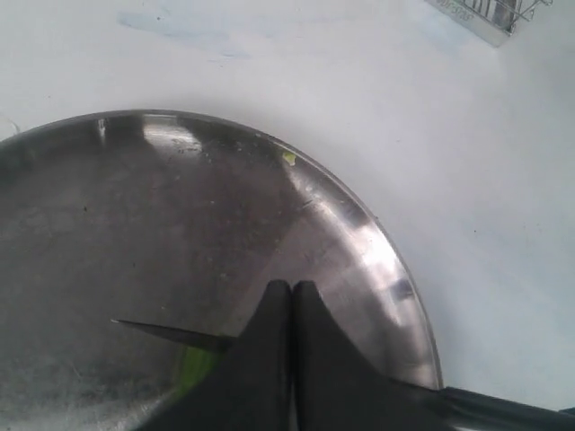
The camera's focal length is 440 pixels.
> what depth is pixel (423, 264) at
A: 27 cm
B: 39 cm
A
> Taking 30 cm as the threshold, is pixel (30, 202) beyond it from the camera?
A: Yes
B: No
B
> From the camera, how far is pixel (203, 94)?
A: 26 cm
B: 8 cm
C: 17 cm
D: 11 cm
A
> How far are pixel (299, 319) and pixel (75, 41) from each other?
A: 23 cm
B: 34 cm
A
